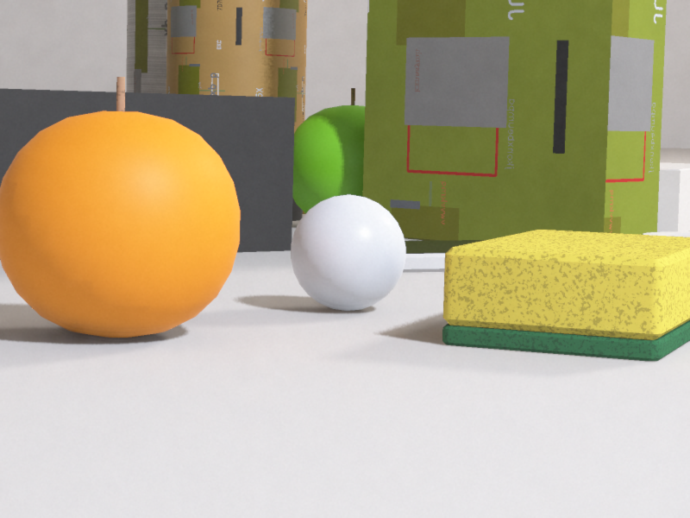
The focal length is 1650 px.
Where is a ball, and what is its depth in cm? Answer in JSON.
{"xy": [348, 252], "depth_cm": 54.9}
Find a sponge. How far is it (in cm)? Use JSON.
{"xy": [570, 294], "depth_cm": 47.4}
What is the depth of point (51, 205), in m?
0.458
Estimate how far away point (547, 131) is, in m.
0.849
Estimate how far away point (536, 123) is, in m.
0.852
